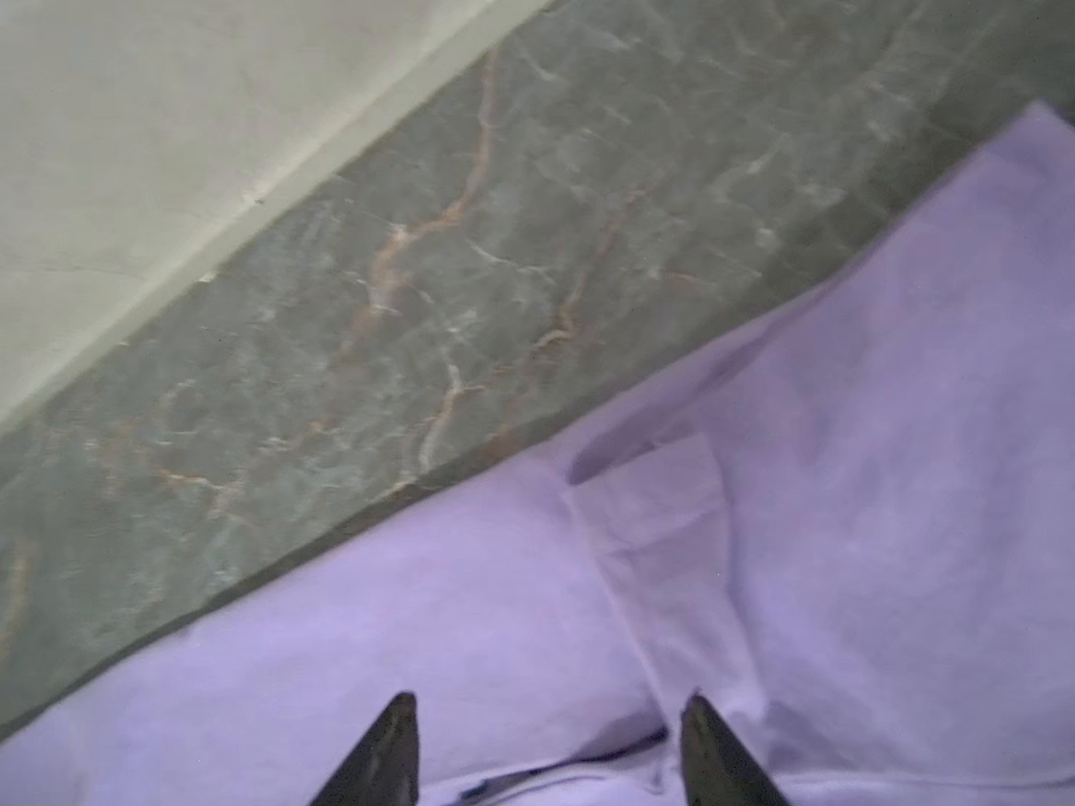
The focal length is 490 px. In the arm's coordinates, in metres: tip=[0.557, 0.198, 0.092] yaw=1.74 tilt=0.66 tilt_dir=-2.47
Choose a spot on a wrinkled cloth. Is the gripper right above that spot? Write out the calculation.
Wrinkled cloth: pixel (918, 523)
Going straight down, the gripper lands at: (618, 629)
Error right in the picture ~ 0.084 m
Error up in the picture ~ 0.032 m
Picture right, in the arm's axes = (cos(yaw), sin(yaw)) = (cos(1.74), sin(1.74)) = (-0.168, 0.986)
Picture up, in the arm's axes = (-sin(yaw), cos(yaw)) = (-0.986, -0.168)
Move = error right * picture right + error up * picture up = 0.084 * (-0.168, 0.986) + 0.032 * (-0.986, -0.168) = (-0.046, 0.077) m
Target = tip + move = (0.557, 0.198) + (-0.046, 0.077) = (0.511, 0.275) m
Distance to move = sqrt((-0.046)**2 + 0.077**2) = 0.090 m
Lined up (within 0.02 m)? 0.090 >= 0.02, so no
